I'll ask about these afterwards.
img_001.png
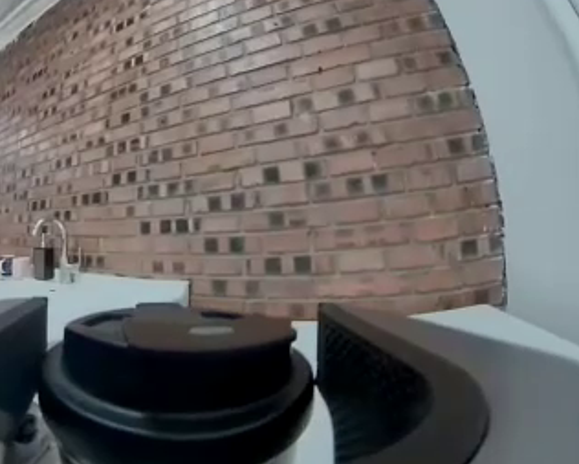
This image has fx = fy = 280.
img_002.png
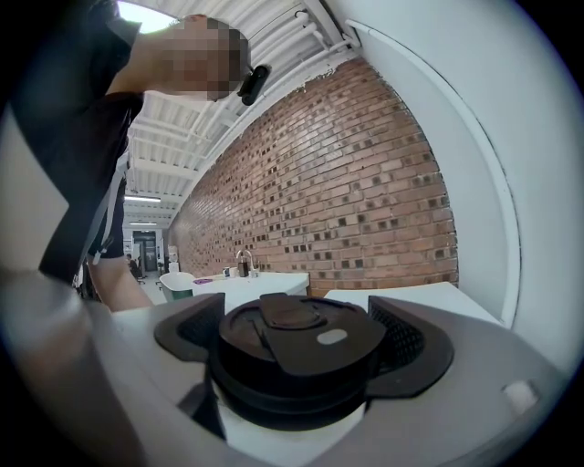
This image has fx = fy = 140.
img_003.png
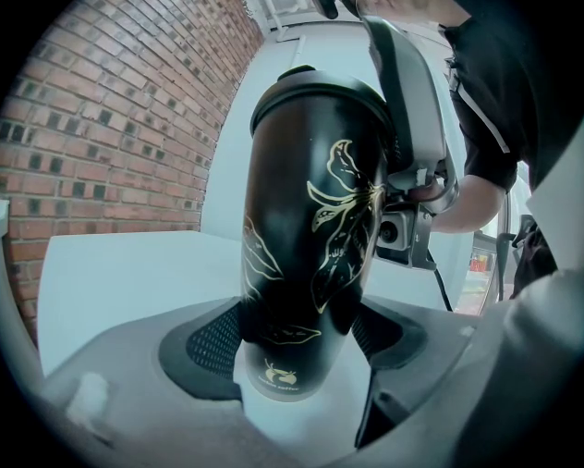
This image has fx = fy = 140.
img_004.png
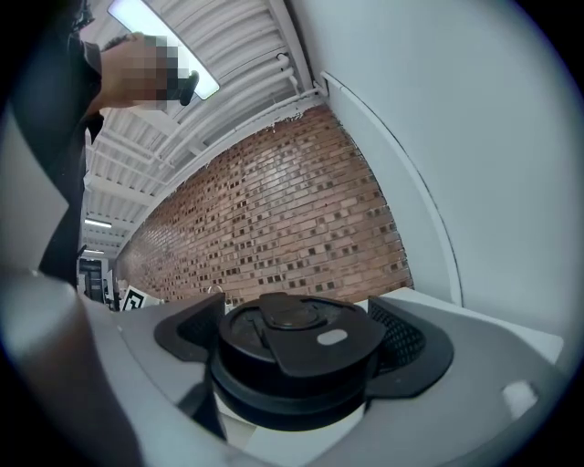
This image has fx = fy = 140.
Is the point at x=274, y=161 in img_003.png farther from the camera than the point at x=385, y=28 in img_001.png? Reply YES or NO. NO
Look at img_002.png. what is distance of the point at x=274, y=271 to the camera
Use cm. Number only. 106.2
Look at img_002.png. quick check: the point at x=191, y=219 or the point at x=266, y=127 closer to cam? point at x=266, y=127
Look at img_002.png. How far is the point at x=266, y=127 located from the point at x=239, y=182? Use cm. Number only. 62.6
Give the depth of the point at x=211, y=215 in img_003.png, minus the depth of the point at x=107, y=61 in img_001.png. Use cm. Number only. -15.2
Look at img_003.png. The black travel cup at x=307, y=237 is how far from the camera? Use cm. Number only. 6.6
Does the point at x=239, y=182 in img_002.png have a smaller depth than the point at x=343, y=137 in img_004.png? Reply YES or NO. NO
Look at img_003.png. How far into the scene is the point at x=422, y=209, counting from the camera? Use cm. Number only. 7.9
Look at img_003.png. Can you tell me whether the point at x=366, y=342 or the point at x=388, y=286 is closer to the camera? point at x=366, y=342
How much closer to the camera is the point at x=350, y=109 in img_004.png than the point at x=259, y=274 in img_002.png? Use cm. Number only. 41.3
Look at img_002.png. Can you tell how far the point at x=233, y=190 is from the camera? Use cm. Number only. 145.4
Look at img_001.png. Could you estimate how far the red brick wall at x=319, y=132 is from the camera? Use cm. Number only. 73.2
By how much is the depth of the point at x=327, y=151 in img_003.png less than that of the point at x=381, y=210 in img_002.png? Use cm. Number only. 57.6
